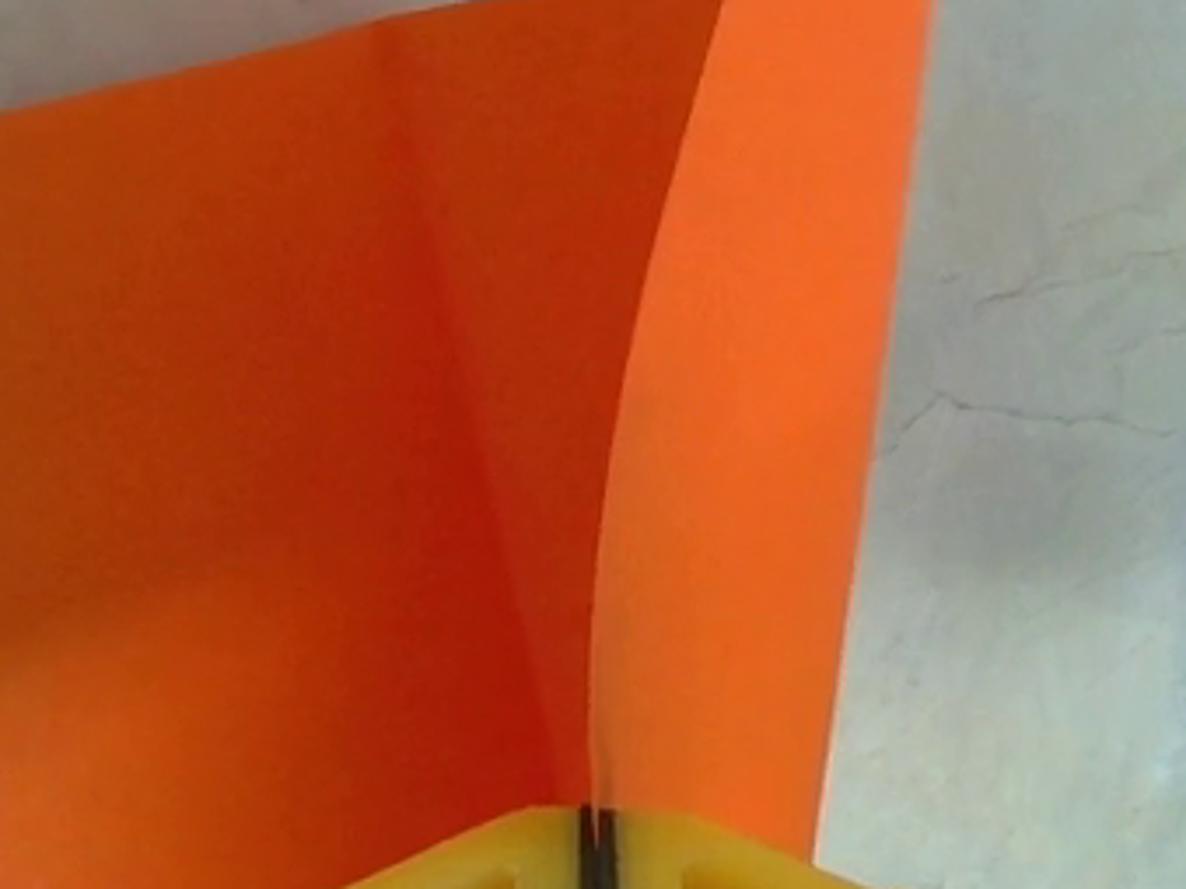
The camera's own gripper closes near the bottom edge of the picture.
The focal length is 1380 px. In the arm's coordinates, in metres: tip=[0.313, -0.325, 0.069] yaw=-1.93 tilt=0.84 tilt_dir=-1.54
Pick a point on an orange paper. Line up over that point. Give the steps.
Orange paper: at (61, 533)
Going straight down, the gripper lands at: (221, 692)
Gap right in the picture ≈ -0.014 m
Gap up in the picture ≈ 0.017 m
Picture right, in the arm's axes = (cos(yaw), sin(yaw)) = (cos(-1.93), sin(-1.93)) = (-0.352, -0.936)
Picture up, in the arm's axes = (-sin(yaw), cos(yaw)) = (0.936, -0.352)
Move = gap right × picture right + gap up × picture up = -0.014 × (-0.352, -0.936) + 0.017 × (0.936, -0.352) = (0.021, 0.007) m
New position = tip + move = (0.313, -0.325) + (0.021, 0.007) = (0.334, -0.318) m
Distance to move = √(0.021² + 0.007²) = 0.022 m
Lined up before moving (within 0.02 m)? 0.022 ≥ 0.02, so no
